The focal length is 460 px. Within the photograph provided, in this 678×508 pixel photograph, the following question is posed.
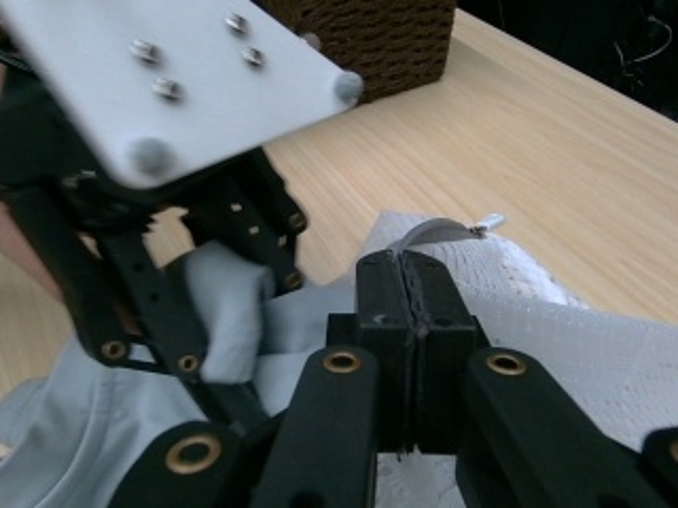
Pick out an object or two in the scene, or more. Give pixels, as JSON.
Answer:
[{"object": "white mesh bag", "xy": [645, 371]}]

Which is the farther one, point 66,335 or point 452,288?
point 66,335

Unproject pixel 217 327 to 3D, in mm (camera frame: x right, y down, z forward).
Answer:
(-39, 24, 149)

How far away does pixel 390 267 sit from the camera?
0.105 m

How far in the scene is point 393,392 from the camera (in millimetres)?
77

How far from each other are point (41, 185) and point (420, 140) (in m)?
0.295

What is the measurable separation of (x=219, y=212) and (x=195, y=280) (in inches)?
0.95

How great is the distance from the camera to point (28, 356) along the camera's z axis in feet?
0.808

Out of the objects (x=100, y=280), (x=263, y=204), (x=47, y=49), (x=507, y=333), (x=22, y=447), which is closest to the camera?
(x=47, y=49)

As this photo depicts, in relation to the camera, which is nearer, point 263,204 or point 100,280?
point 100,280

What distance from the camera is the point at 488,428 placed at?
61 mm

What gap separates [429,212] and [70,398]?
0.753 feet

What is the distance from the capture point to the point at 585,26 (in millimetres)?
1197

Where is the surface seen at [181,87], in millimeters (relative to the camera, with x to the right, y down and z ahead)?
(-29, -31, 86)

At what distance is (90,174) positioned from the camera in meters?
0.122

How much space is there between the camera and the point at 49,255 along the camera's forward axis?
12.5 centimetres

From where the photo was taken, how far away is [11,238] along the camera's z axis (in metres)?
0.147

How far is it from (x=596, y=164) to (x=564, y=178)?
0.118 feet
